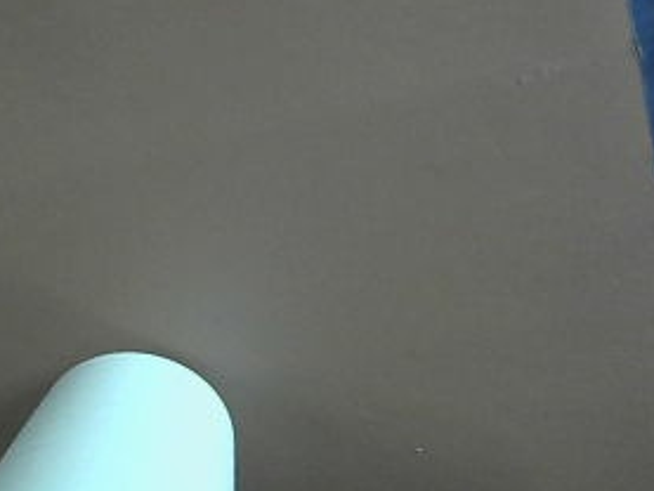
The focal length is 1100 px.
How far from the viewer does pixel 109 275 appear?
30.7 cm

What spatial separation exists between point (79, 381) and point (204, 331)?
1.48 inches

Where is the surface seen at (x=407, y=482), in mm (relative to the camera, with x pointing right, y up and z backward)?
(24, -71, -336)

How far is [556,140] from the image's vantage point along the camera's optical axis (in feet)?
0.915

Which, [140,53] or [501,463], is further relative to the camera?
[501,463]

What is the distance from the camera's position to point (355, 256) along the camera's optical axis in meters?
0.299

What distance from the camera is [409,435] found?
1.074 ft

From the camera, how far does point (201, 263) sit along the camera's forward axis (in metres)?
0.303

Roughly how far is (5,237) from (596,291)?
0.162m

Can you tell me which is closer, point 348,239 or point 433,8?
point 433,8

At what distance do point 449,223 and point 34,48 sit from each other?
4.61 inches

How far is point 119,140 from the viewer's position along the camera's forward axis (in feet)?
0.939

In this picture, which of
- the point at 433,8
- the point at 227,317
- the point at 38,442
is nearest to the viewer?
the point at 433,8

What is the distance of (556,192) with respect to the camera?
0.938 feet

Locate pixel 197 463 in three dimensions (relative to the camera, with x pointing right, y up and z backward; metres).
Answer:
(-0.034, -0.056, -0.286)

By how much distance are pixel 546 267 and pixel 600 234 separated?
17 millimetres

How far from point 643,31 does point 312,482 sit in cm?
16.5

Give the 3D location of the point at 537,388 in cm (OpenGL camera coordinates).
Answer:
(5.9, -4.0, -31.6)

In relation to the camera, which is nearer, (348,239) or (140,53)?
(140,53)

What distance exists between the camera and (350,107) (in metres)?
0.278

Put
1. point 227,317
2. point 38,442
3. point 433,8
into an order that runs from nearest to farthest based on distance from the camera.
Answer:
1. point 433,8
2. point 38,442
3. point 227,317

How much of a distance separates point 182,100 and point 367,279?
7.1 centimetres

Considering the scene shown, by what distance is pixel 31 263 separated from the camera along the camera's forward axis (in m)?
0.307
